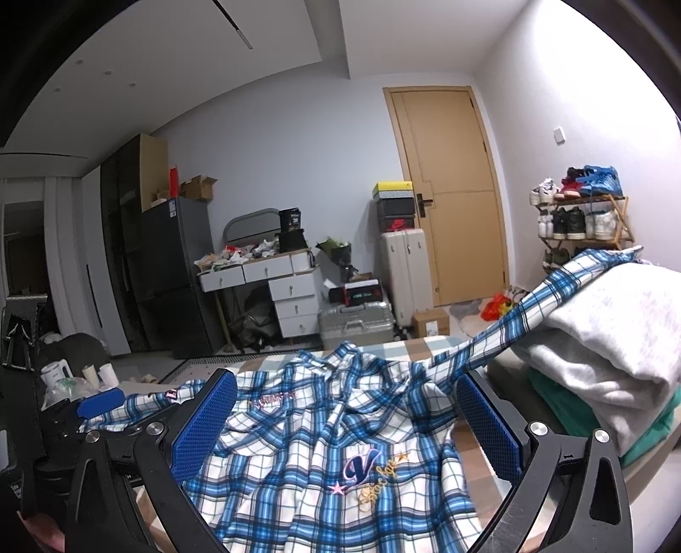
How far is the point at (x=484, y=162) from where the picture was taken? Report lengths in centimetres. Around 180.7 centimetres.
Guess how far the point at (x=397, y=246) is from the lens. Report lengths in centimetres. 155.9 centimetres, roughly.
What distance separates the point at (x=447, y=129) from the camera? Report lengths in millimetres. Somewhere near 1771 millimetres.
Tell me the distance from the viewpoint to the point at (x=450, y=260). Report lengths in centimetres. 201.5 centimetres from the camera.
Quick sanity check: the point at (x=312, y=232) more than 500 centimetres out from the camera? No
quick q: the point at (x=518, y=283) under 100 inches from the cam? Yes
